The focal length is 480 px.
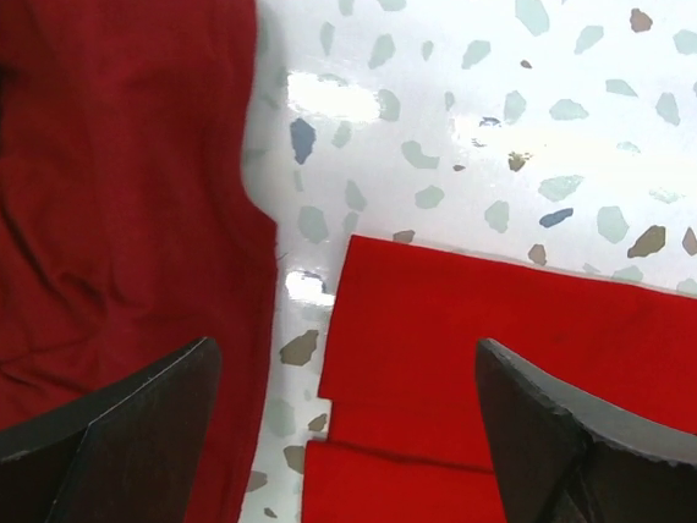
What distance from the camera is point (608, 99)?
0.702ft

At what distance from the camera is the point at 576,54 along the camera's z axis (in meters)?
0.21

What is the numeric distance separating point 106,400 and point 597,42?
0.772 feet

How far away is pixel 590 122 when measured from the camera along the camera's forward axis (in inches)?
8.54

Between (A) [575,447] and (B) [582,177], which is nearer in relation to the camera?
(A) [575,447]

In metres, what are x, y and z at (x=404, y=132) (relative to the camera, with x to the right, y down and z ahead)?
(0.027, -0.062, 0.230)

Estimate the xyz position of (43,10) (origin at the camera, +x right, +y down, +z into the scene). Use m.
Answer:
(-0.100, -0.083, 0.161)

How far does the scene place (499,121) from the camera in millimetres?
223

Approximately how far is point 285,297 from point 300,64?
0.12 metres

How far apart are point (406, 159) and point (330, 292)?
7.8cm

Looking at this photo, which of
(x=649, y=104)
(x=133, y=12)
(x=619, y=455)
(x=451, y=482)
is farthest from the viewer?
(x=451, y=482)

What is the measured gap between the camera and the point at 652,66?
209 millimetres

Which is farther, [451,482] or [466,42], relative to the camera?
[451,482]

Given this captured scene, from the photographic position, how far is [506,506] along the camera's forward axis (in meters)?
0.11

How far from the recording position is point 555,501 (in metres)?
0.08

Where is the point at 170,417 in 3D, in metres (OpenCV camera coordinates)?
(-0.041, 0.036, 0.111)

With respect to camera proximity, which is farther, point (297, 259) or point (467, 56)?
point (297, 259)

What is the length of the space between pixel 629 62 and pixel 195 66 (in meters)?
0.19

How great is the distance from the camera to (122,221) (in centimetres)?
16.9

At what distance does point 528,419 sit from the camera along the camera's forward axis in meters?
0.10

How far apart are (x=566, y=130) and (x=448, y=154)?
0.06 m

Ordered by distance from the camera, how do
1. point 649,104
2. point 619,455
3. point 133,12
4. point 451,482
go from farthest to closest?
point 451,482 → point 649,104 → point 133,12 → point 619,455

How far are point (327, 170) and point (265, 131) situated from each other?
3.6 cm
